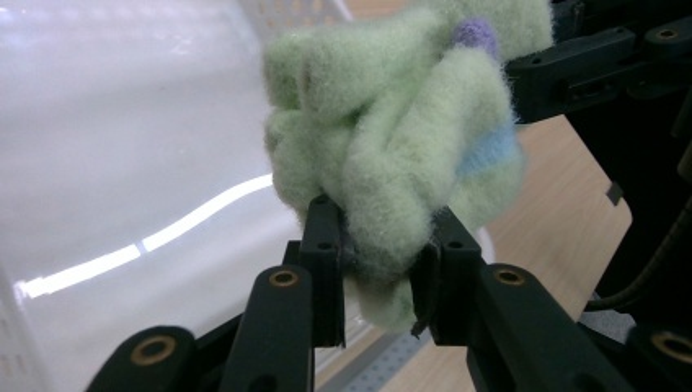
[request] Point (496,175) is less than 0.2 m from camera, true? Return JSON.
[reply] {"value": true}
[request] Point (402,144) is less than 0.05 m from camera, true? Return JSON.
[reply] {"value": false}
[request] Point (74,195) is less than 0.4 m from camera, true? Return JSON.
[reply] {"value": true}
